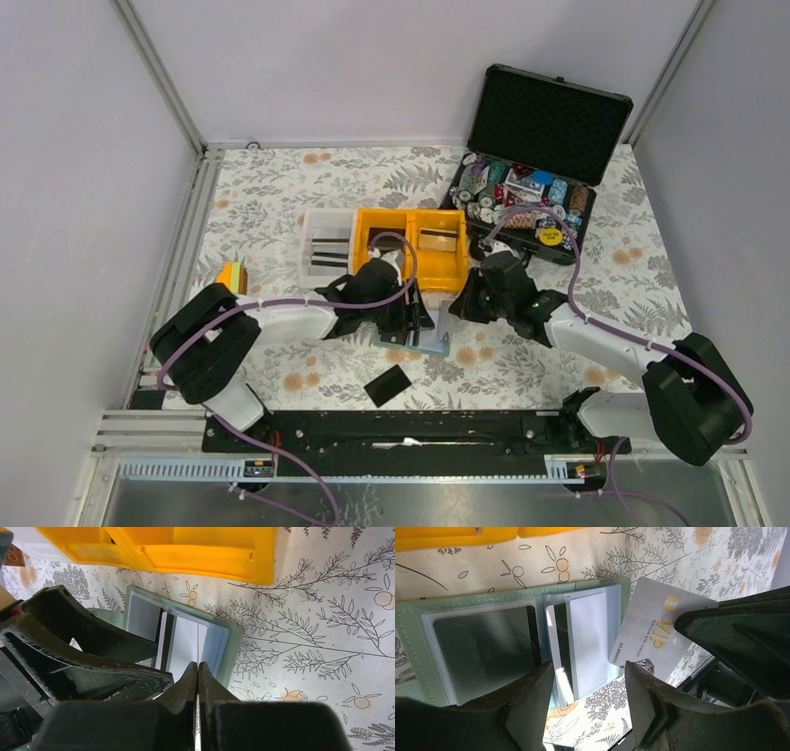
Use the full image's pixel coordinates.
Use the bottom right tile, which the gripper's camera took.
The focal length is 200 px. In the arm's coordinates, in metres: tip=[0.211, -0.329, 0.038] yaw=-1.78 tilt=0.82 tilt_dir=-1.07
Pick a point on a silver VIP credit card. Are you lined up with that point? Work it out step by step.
Silver VIP credit card: at (655, 629)
Spot straight below the gripper: (575, 657)
Gap right in the picture ≈ 0.044 m
Gap up in the picture ≈ 0.026 m
Picture right, in the arm's axes = (cos(yaw), sin(yaw)) = (cos(-1.78), sin(-1.78)) = (-0.208, -0.978)
Picture up, in the arm's axes = (-sin(yaw), cos(yaw)) = (0.978, -0.208)
Move = gap right * picture right + gap up * picture up = 0.044 * (-0.208, -0.978) + 0.026 * (0.978, -0.208) = (0.016, -0.048) m
Target = tip + move = (0.211, -0.329) + (0.016, -0.048) = (0.227, -0.377) m
Distance to move = sqrt(0.016^2 + (-0.048)^2) = 0.051 m
Lined up (within 0.02 m)? 0.051 >= 0.02, so no
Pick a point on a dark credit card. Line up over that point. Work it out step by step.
Dark credit card: at (483, 653)
Spot straight below the gripper: (575, 657)
Gap right in the picture ≈ -0.063 m
Gap up in the picture ≈ 0.019 m
Picture right, in the arm's axes = (cos(yaw), sin(yaw)) = (cos(-1.78), sin(-1.78)) = (-0.208, -0.978)
Picture up, in the arm's axes = (-sin(yaw), cos(yaw)) = (0.978, -0.208)
Move = gap right * picture right + gap up * picture up = -0.063 * (-0.208, -0.978) + 0.019 * (0.978, -0.208) = (0.032, 0.058) m
Target = tip + move = (0.211, -0.329) + (0.032, 0.058) = (0.243, -0.271) m
Distance to move = sqrt(0.032^2 + 0.058^2) = 0.066 m
Lined up to begin with (within 0.02 m)? 0.066 >= 0.02, so no
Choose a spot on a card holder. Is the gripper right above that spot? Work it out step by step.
Card holder: at (488, 597)
Spot straight below the gripper: (575, 657)
Gap right in the picture ≈ -0.055 m
Gap up in the picture ≈ 0.053 m
Picture right, in the arm's axes = (cos(yaw), sin(yaw)) = (cos(-1.78), sin(-1.78)) = (-0.208, -0.978)
Picture up, in the arm's axes = (-sin(yaw), cos(yaw)) = (0.978, -0.208)
Move = gap right * picture right + gap up * picture up = -0.055 * (-0.208, -0.978) + 0.053 * (0.978, -0.208) = (0.063, 0.043) m
Target = tip + move = (0.211, -0.329) + (0.063, 0.043) = (0.274, -0.286) m
Distance to move = sqrt(0.063^2 + 0.043^2) = 0.076 m
Lined up (within 0.02 m)? 0.076 >= 0.02, so no
